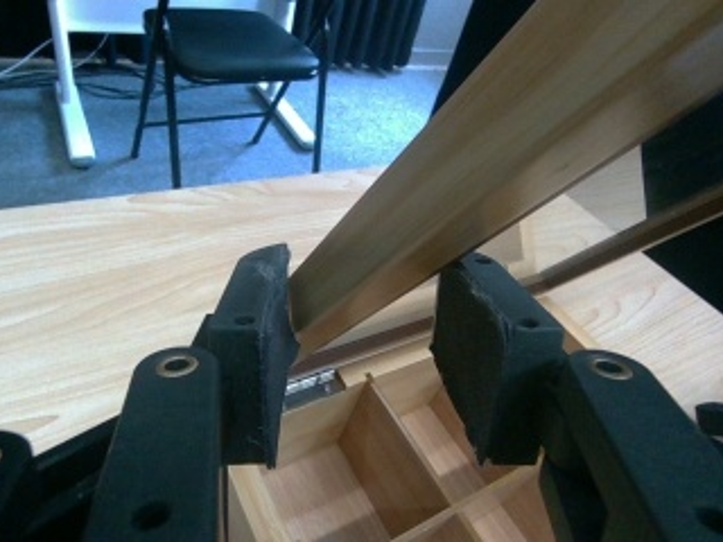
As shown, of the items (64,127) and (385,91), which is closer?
(64,127)

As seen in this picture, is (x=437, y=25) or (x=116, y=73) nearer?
(x=116, y=73)

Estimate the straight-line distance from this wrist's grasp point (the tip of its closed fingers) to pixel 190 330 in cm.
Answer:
23.9

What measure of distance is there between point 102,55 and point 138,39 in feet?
0.481

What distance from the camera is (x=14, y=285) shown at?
1.012ft

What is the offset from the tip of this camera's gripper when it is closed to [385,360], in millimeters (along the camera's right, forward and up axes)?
(12, 137, -38)

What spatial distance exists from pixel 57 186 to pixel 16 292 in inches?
45.24

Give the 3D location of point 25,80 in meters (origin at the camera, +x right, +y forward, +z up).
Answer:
(-1.139, 1.561, 0.650)

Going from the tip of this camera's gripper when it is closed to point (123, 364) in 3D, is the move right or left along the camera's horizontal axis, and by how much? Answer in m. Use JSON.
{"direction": "left", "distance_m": 0.146}

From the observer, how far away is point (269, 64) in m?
1.128

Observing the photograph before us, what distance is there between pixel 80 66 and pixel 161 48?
944mm

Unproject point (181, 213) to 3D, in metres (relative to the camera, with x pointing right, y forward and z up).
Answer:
(-0.153, 0.406, 0.049)

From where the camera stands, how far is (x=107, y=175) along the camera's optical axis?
1343 mm

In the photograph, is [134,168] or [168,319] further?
[134,168]

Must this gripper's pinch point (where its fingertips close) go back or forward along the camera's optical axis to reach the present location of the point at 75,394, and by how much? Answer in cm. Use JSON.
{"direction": "forward", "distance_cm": 15.4}

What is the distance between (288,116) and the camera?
5.711ft

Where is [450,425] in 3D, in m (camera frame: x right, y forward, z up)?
(0.055, 0.311, -0.096)

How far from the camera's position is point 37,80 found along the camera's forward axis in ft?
5.163

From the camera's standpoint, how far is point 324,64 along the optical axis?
127.3cm

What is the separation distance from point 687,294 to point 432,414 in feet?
1.137

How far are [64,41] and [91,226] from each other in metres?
1.351

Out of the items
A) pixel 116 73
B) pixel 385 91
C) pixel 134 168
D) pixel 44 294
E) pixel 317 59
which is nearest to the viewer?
pixel 44 294

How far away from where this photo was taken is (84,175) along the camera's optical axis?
1.319 metres

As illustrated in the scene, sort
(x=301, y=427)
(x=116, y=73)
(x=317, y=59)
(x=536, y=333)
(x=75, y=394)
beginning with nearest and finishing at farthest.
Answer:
(x=536, y=333) < (x=301, y=427) < (x=75, y=394) < (x=317, y=59) < (x=116, y=73)

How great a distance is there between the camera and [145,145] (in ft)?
4.884

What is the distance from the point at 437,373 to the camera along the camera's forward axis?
0.937 ft

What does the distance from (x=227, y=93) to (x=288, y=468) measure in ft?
5.928
